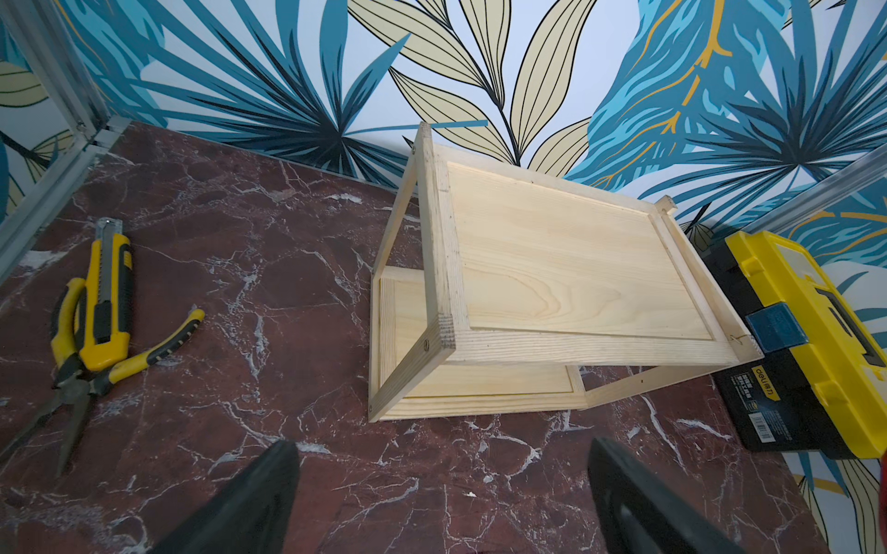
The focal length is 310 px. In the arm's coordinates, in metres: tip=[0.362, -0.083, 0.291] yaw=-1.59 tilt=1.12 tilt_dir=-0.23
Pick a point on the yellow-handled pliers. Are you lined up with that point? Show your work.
Yellow-handled pliers: at (78, 389)
Spot straight below the gripper: (331, 488)
Gap right in the image ≈ -0.222 m
Gap up in the image ≈ 0.064 m
Image right, in the arm's axes = (cos(yaw), sin(yaw)) = (cos(-1.59), sin(-1.59)) = (-0.019, -1.000)
Image up, in the arm's axes = (-sin(yaw), cos(yaw)) = (1.000, -0.019)
Move = gap right * image right + gap up * image up = -0.222 * (-0.019, -1.000) + 0.064 * (1.000, -0.019) = (0.068, 0.221) m
Goal = tip + move = (0.362, -0.083) + (0.068, 0.221) = (0.430, 0.138) m
Length of the move = sqrt(0.068^2 + 0.221^2) = 0.231 m
Lined up (within 0.02 m)? 0.231 >= 0.02, so no
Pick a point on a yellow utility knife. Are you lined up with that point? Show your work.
Yellow utility knife: at (106, 310)
Spot straight below the gripper: (331, 488)
Gap right in the image ≈ -0.233 m
Gap up in the image ≈ 0.129 m
Image right, in the arm's axes = (cos(yaw), sin(yaw)) = (cos(-1.59), sin(-1.59)) = (-0.019, -1.000)
Image up, in the arm's axes = (-sin(yaw), cos(yaw)) = (1.000, -0.019)
Move = gap right * image right + gap up * image up = -0.233 * (-0.019, -1.000) + 0.129 * (1.000, -0.019) = (0.133, 0.231) m
Goal = tip + move = (0.362, -0.083) + (0.133, 0.231) = (0.495, 0.148) m
Length of the move = sqrt(0.133^2 + 0.231^2) = 0.267 m
Lined up (within 0.02 m)? 0.267 >= 0.02, so no
